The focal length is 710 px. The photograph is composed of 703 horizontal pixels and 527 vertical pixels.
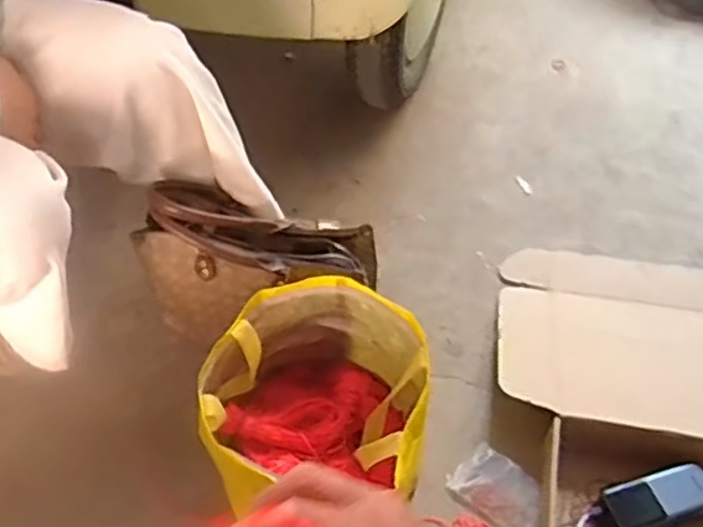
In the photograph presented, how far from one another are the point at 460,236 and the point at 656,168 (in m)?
0.356

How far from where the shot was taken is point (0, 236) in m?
0.583

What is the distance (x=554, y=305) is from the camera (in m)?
1.039

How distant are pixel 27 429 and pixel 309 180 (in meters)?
0.603

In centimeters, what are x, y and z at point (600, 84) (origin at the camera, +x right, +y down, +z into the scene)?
(45.3, -32.9, 135.3)

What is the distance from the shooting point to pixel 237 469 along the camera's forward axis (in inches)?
26.81

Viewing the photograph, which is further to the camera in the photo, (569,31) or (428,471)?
(569,31)

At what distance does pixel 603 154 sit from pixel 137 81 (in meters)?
0.859

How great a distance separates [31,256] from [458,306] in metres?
0.636

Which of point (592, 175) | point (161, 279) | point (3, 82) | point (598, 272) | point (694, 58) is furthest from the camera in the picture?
point (694, 58)

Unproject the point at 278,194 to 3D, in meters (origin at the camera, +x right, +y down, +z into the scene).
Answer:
(-0.127, -0.119, 1.203)

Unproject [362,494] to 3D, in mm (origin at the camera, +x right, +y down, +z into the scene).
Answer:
(5, 121, 377)

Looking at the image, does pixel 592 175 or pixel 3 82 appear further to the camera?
pixel 592 175

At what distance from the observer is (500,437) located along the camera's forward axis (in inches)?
37.59

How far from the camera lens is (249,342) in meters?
0.751

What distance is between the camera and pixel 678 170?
1.214 metres

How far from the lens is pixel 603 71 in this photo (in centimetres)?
136.8

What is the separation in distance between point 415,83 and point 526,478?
746mm

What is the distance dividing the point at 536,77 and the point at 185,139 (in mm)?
800

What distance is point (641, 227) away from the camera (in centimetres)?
115.6

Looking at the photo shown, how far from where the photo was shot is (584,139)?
1.302 m

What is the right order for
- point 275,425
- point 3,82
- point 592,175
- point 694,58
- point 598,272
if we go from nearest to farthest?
point 3,82, point 275,425, point 598,272, point 592,175, point 694,58

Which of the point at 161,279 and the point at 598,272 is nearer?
the point at 161,279
